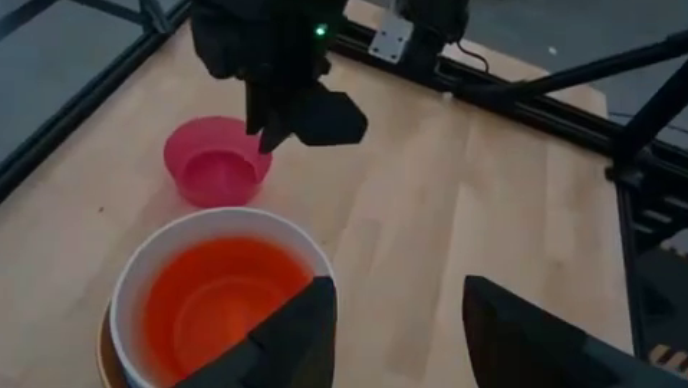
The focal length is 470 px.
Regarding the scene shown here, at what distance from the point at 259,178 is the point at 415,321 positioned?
0.24 m

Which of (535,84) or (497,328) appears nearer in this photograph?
(497,328)

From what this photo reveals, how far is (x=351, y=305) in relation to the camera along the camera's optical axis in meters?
0.50

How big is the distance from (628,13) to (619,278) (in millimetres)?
3004

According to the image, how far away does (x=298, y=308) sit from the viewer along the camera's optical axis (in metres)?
0.09

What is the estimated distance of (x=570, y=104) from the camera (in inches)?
32.04

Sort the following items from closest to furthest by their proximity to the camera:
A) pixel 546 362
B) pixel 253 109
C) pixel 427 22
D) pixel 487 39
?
pixel 546 362
pixel 253 109
pixel 427 22
pixel 487 39

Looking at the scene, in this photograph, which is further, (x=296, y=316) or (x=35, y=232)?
(x=35, y=232)

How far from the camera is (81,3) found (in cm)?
184.2

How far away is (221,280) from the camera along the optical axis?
37.0 centimetres

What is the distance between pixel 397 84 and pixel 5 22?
5.412 ft

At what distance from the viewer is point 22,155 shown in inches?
19.95

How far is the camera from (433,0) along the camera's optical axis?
66.7cm

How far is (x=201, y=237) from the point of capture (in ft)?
1.17

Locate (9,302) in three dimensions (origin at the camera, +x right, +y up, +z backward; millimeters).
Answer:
(-305, -99, -429)

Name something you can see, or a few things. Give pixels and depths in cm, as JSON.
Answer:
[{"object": "small red-orange bowl", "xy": [217, 306], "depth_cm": 36.3}]

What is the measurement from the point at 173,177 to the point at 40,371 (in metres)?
0.22

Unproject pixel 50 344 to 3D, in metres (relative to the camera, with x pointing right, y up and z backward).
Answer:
(-0.260, -0.134, -0.414)
